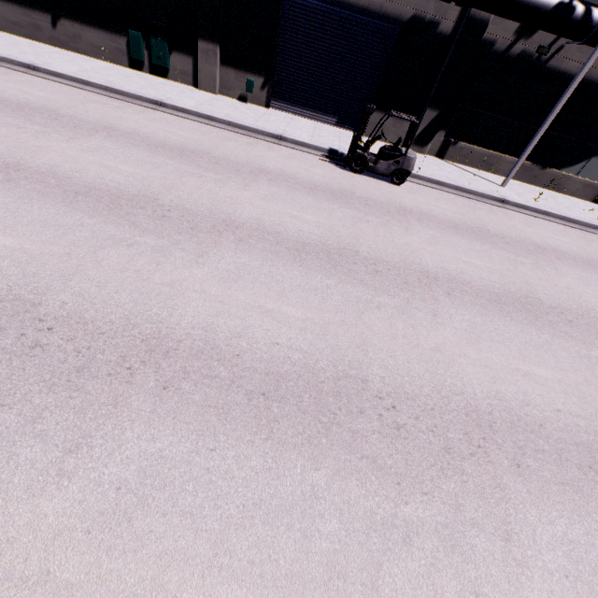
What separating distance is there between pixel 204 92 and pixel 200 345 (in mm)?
15137

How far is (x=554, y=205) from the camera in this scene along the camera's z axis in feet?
46.6

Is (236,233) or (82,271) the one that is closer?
(82,271)

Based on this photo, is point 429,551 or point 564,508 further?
point 564,508

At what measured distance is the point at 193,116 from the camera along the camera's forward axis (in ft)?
40.1

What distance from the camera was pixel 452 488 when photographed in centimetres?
380

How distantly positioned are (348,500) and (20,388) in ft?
13.2

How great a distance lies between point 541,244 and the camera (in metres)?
10.8

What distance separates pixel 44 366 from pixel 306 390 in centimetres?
339

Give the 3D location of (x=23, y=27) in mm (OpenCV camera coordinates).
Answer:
(-13014, -12837, 14141)

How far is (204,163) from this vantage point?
924cm

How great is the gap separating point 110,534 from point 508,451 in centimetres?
506

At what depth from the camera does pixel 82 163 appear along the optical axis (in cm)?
757

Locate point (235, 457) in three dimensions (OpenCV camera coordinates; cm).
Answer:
(-74, 185, 349)

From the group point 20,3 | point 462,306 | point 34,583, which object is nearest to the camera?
point 34,583

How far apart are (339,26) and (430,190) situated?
27.2 feet

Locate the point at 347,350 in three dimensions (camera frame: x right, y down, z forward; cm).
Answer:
(81, 88, 506)

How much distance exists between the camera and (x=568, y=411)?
520 centimetres

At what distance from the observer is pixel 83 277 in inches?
194

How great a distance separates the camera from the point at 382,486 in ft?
11.9

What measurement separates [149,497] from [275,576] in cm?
145

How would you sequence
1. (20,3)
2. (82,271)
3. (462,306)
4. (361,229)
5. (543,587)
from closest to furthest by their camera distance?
(543,587)
(82,271)
(462,306)
(361,229)
(20,3)

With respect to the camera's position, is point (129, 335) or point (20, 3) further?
point (20, 3)
